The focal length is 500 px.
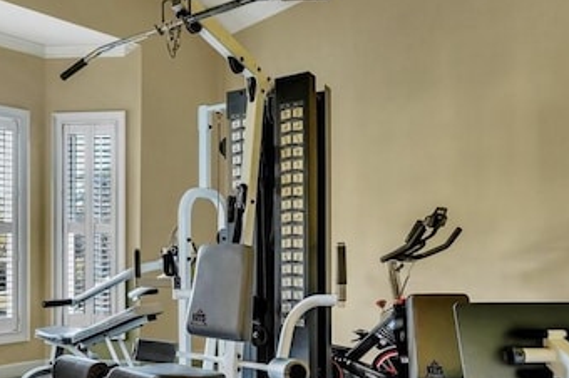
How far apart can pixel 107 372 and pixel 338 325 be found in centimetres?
258

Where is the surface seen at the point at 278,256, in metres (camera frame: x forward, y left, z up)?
(2.57, 0.04, -0.35)

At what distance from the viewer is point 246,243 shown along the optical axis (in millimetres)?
2356

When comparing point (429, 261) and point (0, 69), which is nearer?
point (429, 261)

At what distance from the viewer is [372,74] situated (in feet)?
13.0

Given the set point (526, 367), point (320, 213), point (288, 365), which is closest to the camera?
point (526, 367)

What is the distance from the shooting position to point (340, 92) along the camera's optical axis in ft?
13.5

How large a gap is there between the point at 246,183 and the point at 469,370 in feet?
4.29

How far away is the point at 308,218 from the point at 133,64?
105 inches

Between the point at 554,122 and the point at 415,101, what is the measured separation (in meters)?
0.87

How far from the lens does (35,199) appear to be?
4272 mm

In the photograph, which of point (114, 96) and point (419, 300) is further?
point (114, 96)

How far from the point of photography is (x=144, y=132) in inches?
171

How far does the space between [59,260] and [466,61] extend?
3.55m

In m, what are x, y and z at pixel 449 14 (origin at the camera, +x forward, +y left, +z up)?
(3.62, -1.04, 1.12)

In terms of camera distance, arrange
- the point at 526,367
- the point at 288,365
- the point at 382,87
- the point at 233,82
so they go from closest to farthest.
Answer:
the point at 526,367
the point at 288,365
the point at 382,87
the point at 233,82

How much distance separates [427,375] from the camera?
2068 millimetres

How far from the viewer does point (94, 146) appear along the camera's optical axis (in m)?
4.41

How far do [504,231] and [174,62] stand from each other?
3035mm

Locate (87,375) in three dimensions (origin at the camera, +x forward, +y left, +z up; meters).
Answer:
(1.45, 0.61, -0.58)

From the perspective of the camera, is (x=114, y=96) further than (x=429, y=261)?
Yes

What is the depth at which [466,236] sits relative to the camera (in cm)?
339

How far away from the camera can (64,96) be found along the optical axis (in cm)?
444
